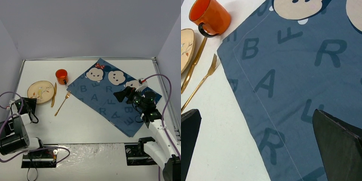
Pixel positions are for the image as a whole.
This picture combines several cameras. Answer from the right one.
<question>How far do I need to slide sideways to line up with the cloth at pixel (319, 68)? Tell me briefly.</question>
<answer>0.111 m to the right.</answer>
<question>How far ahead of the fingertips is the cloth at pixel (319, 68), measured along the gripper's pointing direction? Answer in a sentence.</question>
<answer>I'd say 0.158 m.</answer>
